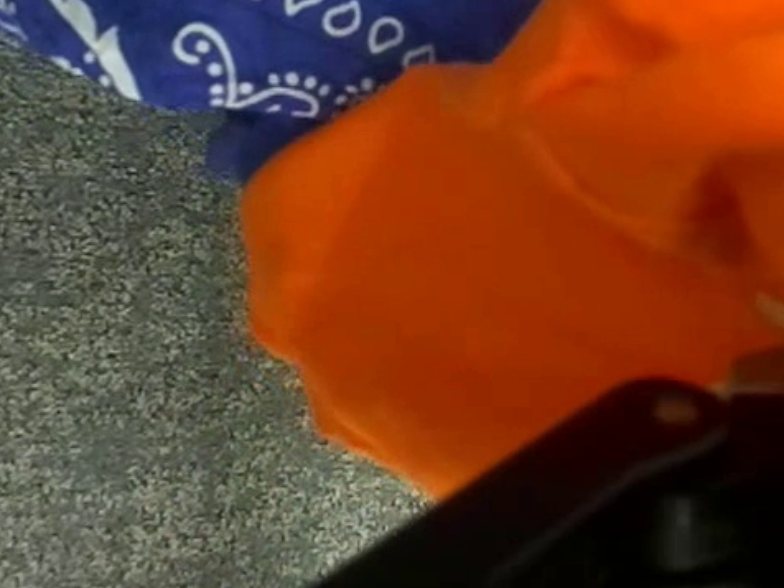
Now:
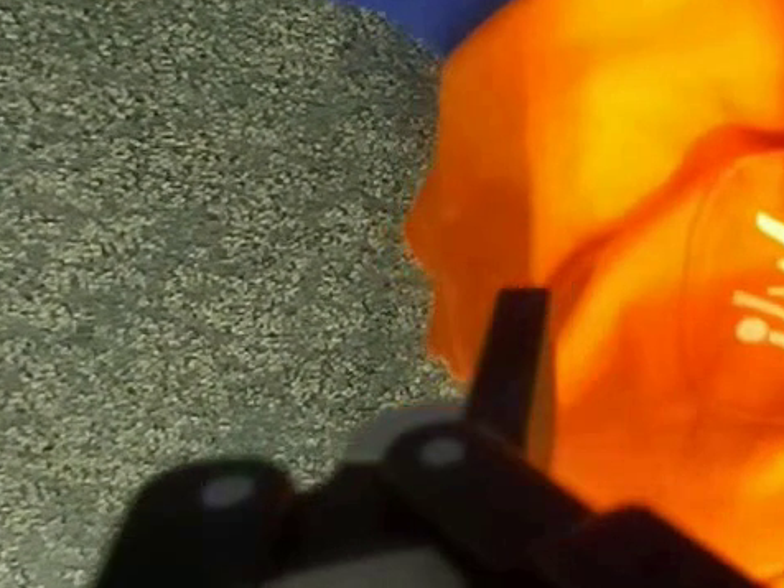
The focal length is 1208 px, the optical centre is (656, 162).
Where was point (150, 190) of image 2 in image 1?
out of view
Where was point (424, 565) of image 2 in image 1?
on the gripper
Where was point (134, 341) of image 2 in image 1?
out of view
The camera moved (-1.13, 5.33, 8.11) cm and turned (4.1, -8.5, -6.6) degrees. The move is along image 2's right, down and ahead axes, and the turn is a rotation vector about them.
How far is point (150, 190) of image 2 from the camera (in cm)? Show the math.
Match in image 1: out of view, so can't triangulate
Depth ≈ 98.2 cm
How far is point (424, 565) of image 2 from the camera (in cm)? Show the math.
Match in image 1: it moves with the camera, so can't triangulate
Depth ≈ 10.8 cm
